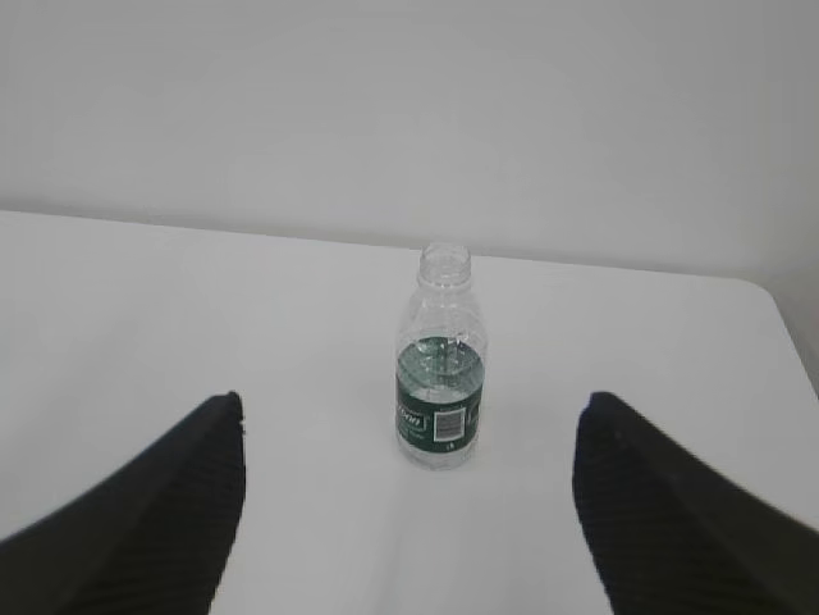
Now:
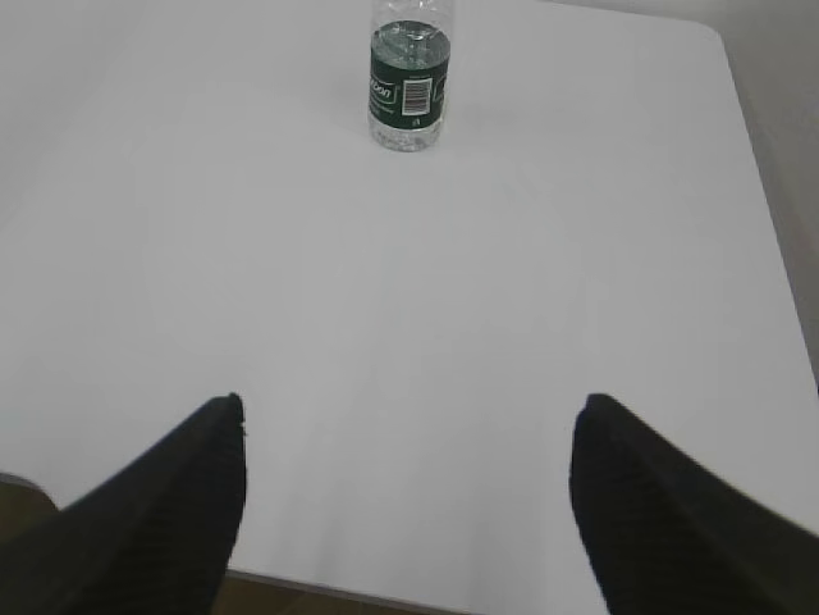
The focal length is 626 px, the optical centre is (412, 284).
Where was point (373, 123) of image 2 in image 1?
[401, 440]
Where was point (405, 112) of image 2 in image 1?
[436, 438]
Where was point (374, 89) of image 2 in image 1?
[401, 414]
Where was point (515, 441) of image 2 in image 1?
out of view
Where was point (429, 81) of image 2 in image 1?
[462, 410]
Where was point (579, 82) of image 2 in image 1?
[626, 365]
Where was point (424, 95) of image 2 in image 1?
[457, 423]
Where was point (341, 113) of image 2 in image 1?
[365, 424]
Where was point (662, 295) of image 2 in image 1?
out of view
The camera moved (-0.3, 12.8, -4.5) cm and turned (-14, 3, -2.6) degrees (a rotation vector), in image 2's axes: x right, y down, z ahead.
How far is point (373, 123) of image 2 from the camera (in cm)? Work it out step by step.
Same point in image 1: (401, 440)
Lens distortion: small
Without the rotation = (401, 440) rotated by (14, -3, 2.6) degrees = (365, 283)
Parallax in y = 283 − 123 = 160 px
Pixels from centre = 283 − 284 = -1 px
Depth = (focal length × move down − pixels from centre × move ahead) ÷ parallax = (626 × 12.8 − (-1) × (-4.5)) ÷ 160 = (8012.8 − 4.5) ÷ 160 = 8008.3 ÷ 160 = 50.1 cm
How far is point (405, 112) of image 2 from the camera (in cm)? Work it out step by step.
Same point in image 1: (436, 438)
Lens distortion: small
Without the rotation = (436, 438) rotated by (14, -3, 2.6) degrees = (399, 282)
Parallax in y = 282 − 112 = 170 px
Pixels from centre = 282 − 284 = -2 px
Depth = (focal length × move down − pixels from centre × move ahead) ÷ parallax = (626 × 12.8 − (-2) × (-4.5)) ÷ 170 = (8012.8 − 9) ÷ 170 = 8003.8 ÷ 170 = 47.1 cm
